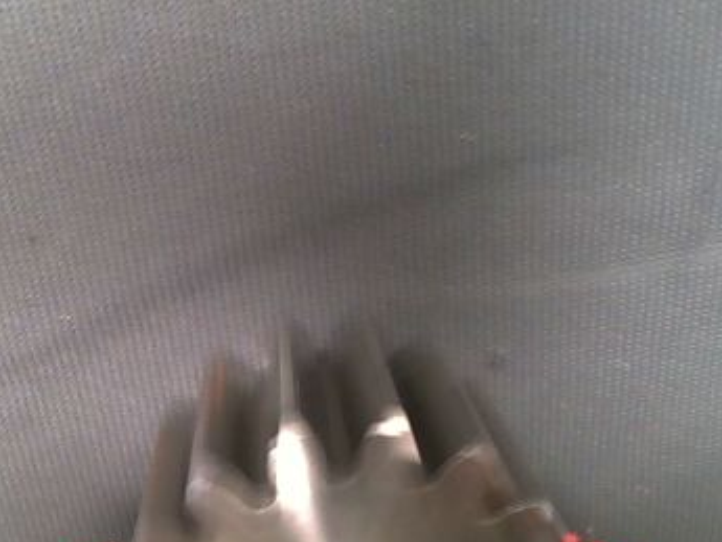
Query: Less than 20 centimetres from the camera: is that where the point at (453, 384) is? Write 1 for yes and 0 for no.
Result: 1
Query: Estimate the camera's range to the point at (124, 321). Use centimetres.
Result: 10.3 centimetres
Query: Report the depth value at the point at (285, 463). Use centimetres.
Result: 7.7 centimetres
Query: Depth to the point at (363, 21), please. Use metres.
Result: 0.097 metres
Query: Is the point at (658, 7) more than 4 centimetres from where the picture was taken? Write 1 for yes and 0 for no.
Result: 1
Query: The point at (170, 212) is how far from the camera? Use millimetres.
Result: 100 millimetres
